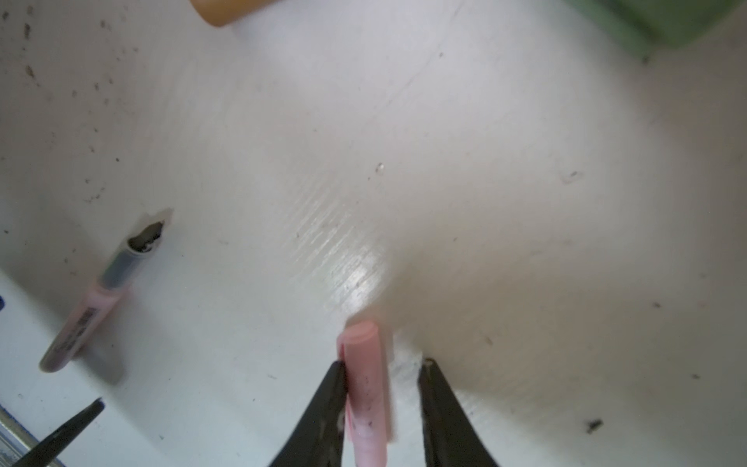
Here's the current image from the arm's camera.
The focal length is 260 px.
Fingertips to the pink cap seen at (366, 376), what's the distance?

approx. 0.6 cm

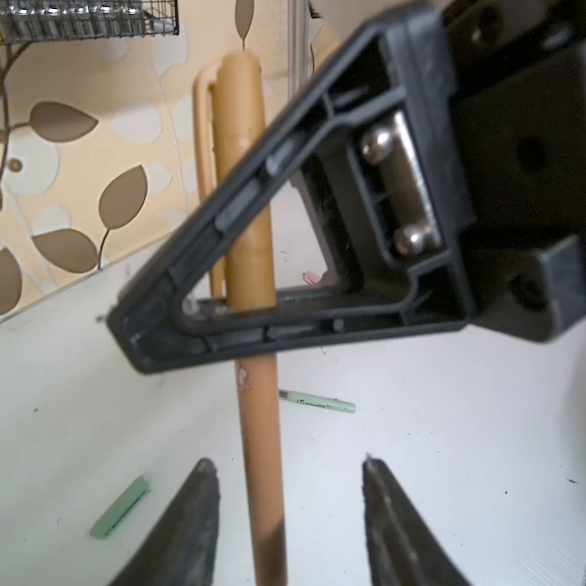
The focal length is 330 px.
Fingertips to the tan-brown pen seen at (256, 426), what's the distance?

approx. 2.0 cm

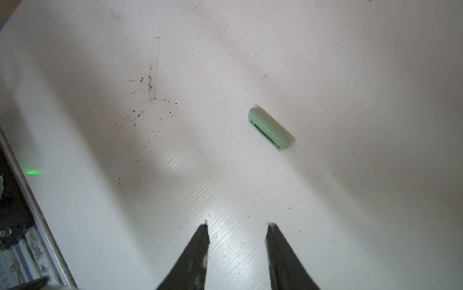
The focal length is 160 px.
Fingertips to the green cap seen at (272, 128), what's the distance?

approx. 11.8 cm

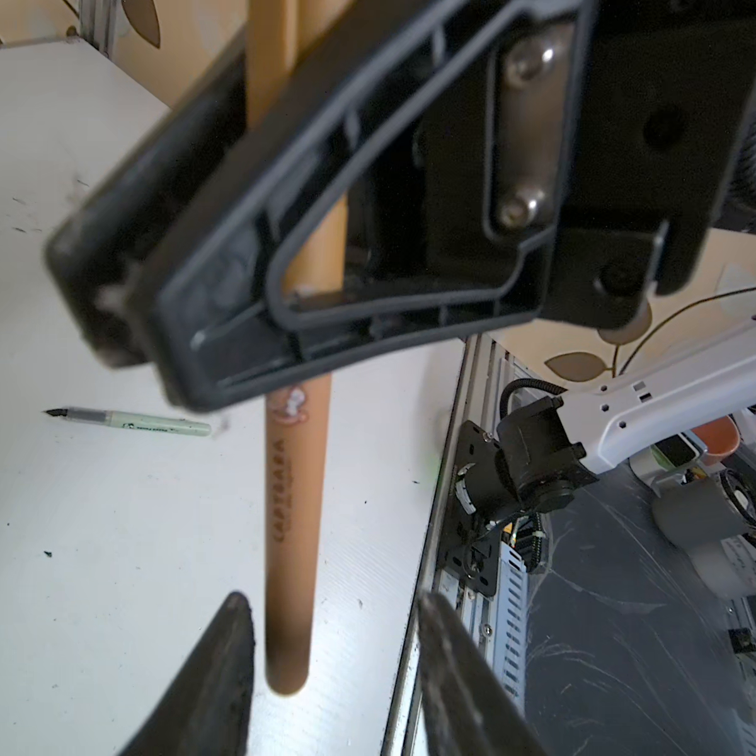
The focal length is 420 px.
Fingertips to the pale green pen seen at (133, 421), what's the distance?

approx. 30.9 cm

